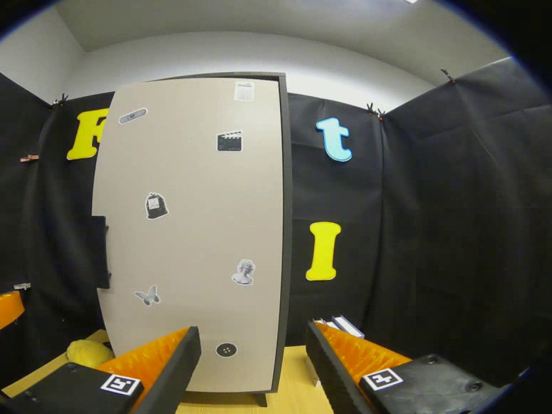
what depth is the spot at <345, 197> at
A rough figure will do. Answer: The camera is 118 cm from the spot at <345, 197>.
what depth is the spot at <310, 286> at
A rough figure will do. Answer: The camera is 123 cm from the spot at <310, 286>.
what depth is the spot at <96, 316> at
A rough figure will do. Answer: The camera is 75 cm from the spot at <96, 316>.
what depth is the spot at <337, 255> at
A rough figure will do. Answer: The camera is 121 cm from the spot at <337, 255>.
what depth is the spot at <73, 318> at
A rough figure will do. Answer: The camera is 68 cm from the spot at <73, 318>.
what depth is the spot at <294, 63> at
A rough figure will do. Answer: The camera is 128 cm from the spot at <294, 63>.
